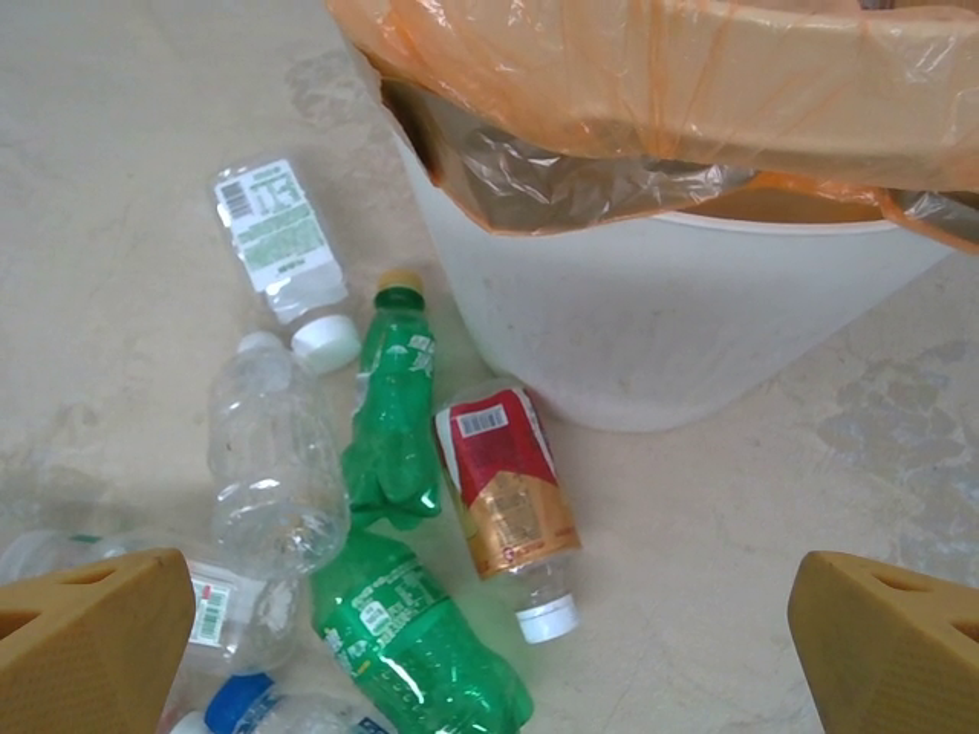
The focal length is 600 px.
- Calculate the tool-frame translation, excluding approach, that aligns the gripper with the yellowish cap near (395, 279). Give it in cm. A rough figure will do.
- The in-plane displacement from the gripper axis to the yellowish cap near (395, 279) amounts to 6 cm left and 5 cm down.
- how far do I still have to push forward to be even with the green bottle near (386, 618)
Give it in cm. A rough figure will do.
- Looking down the gripper's axis, the fingertips are behind the green bottle near (386, 618) by 13 cm.
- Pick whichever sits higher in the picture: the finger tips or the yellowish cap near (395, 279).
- In the picture, the yellowish cap near (395, 279) appears higher than the finger tips.
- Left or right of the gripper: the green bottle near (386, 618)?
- To bring the tool in line with the green bottle near (386, 618), nudge it left.
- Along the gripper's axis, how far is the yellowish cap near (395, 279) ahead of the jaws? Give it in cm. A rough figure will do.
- Along where the gripper points, the separation between its tips and the yellowish cap near (395, 279) is 29 cm.
